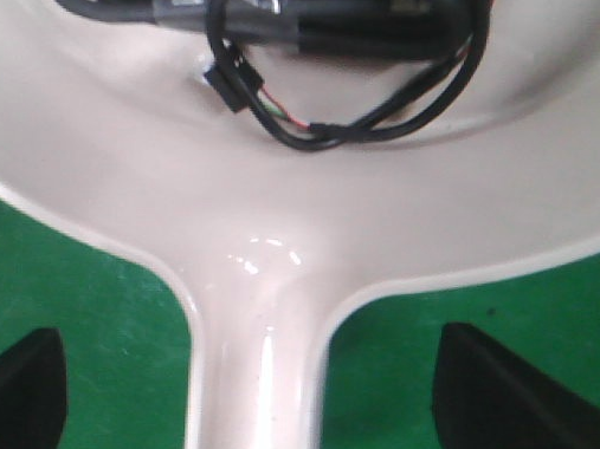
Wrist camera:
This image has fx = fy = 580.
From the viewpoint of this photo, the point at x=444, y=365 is 4.7 inches away.
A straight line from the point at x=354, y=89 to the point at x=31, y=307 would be 5.7 inches long.
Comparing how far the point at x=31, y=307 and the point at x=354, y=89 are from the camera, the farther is the point at x=31, y=307.
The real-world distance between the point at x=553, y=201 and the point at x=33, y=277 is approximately 6.9 inches.
